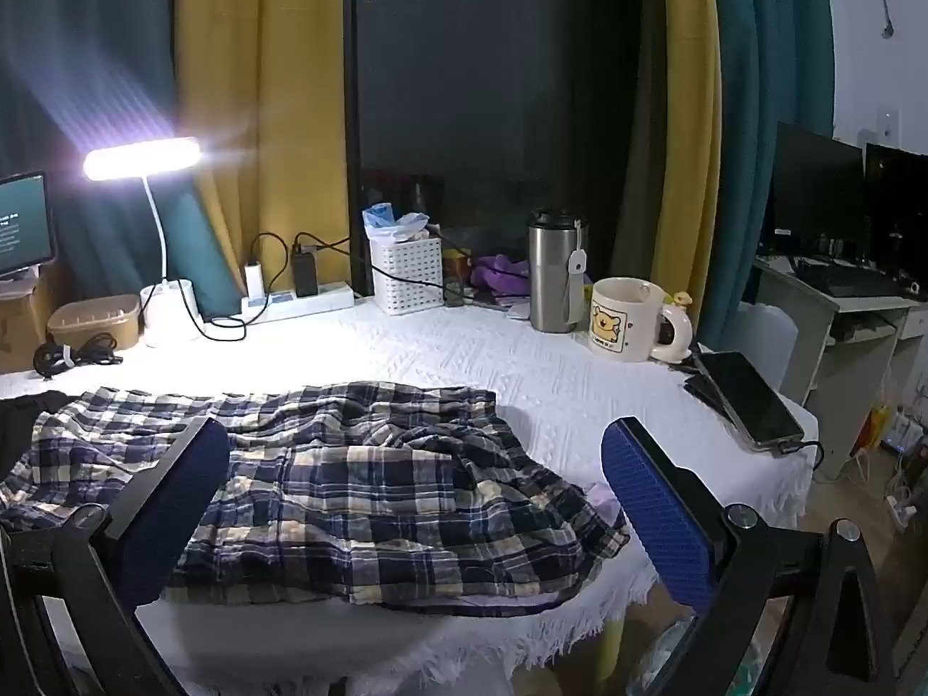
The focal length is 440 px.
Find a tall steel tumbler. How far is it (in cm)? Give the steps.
Pixel: (553, 272)
Edge pixels: (529, 272), (585, 272)
Size in pixels = 585 - 529 = 56 px
Real size: about 7.6 cm
Distance = focal length * real size / size in pixels = 440 * 7.6 / 56 = 59.7 cm
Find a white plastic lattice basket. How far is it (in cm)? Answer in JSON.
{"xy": [408, 272], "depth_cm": 68.1}
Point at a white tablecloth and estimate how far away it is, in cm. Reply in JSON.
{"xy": [564, 376], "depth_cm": 49.5}
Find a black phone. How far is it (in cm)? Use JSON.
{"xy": [748, 398], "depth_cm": 36.8}
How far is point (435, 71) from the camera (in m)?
0.73
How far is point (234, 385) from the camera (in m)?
0.50
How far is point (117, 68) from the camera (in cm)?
46.9
